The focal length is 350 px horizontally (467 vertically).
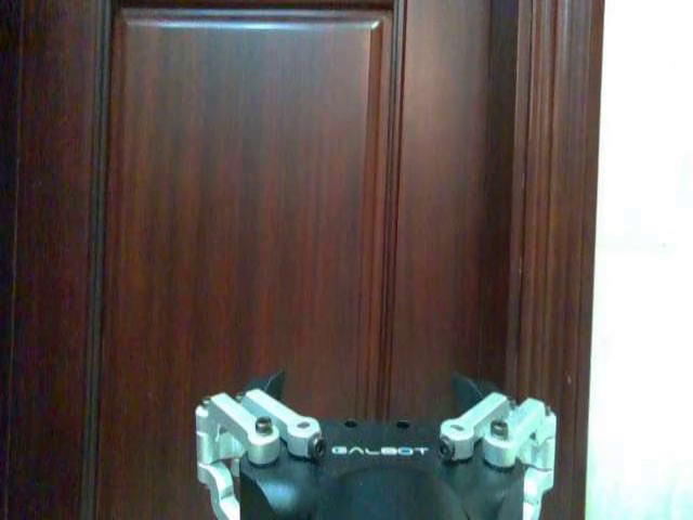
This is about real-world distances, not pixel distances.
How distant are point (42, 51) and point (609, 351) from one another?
0.777 m

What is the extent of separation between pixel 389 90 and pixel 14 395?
618 mm

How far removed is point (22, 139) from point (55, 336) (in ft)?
0.705

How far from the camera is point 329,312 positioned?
18.81 inches

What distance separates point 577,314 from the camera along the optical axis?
1.128ft

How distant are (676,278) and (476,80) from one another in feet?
0.905

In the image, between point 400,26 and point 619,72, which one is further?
point 400,26

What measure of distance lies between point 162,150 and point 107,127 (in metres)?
0.086

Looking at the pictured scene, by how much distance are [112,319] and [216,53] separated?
318 millimetres

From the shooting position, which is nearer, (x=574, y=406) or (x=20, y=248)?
(x=574, y=406)

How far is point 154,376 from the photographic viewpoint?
49.4 cm

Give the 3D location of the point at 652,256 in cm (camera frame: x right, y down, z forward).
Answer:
(30.6, -0.7, 35.9)

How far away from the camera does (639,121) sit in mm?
362

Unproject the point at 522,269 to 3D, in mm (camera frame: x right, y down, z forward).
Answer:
(177, 3, 367)

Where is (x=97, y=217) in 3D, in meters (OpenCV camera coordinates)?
(-0.364, -0.052, 0.497)

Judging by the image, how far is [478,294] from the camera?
1.504ft

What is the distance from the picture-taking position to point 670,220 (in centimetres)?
35.8

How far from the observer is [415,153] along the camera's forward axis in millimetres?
471

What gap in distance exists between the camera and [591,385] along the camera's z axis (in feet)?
1.182

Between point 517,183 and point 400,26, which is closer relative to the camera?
point 517,183

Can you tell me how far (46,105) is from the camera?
1.631ft
